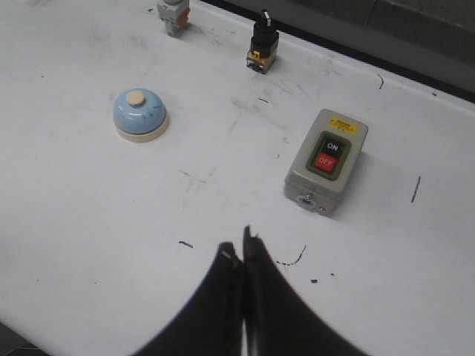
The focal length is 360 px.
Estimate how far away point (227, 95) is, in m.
0.470
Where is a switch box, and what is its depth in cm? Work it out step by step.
Location: (319, 173)
Opposite edges: (305, 207), (342, 115)
Apparent size = √((342 − 305)² + (207 − 115)²) = 99 px
True size ≈ 10.6 cm
Depth = focal length × true size ÷ apparent size = 360 × 10.6 ÷ 99 = 38.5 cm
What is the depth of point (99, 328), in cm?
32.2
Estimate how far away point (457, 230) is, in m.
0.387
